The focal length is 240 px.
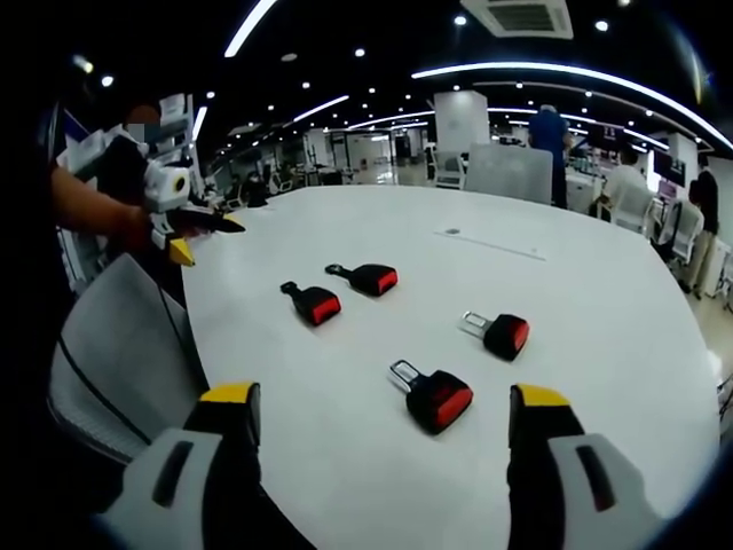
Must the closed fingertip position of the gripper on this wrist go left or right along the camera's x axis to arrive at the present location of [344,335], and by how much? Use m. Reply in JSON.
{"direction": "left", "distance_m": 0.044}

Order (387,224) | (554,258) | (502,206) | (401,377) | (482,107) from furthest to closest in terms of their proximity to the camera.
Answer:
(482,107) > (502,206) > (387,224) > (554,258) > (401,377)

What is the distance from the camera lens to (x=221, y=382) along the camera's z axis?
0.787ft

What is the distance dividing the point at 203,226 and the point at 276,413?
309mm

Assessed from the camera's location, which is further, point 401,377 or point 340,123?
point 340,123

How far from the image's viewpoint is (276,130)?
17.666 ft

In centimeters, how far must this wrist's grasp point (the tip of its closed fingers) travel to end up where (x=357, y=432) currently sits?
10.0

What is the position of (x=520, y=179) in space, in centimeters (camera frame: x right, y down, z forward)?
(69.1, -47.6, 92.2)

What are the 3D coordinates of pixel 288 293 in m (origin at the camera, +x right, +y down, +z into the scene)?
(-0.154, 0.025, 0.409)

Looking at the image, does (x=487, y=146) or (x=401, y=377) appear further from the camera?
(x=487, y=146)

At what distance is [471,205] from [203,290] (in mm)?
903

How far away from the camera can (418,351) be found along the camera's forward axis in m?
0.27

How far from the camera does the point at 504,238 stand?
20.78 inches

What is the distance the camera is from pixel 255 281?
46.9 cm

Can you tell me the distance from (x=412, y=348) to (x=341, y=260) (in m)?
0.28

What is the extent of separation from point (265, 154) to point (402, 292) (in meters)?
6.92

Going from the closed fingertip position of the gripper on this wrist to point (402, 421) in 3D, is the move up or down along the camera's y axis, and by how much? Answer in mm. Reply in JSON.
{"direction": "down", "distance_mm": 68}

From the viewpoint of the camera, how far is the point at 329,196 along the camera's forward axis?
1.28m

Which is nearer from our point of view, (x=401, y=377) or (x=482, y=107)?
(x=401, y=377)

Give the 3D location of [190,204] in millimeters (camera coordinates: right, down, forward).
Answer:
(-310, -127, 305)

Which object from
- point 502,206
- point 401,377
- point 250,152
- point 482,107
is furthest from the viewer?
point 250,152

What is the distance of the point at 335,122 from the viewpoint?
5626mm

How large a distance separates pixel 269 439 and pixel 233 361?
136 millimetres

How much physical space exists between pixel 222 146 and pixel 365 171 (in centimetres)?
407.0

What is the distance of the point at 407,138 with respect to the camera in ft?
17.84

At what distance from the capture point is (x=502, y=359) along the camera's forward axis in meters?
0.24

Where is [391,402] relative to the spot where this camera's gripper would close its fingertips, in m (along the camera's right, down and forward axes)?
(0.012, 0.058, 0.087)
